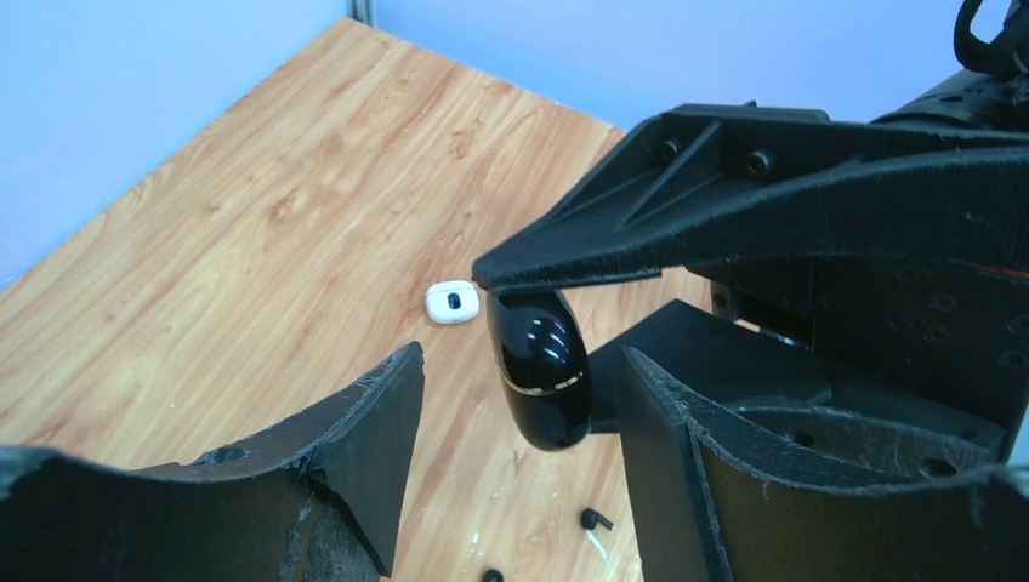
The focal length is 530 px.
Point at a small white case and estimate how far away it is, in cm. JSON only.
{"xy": [452, 296], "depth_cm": 54.0}
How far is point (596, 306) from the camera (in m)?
0.59
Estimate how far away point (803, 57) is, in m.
0.65
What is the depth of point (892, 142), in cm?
11.2
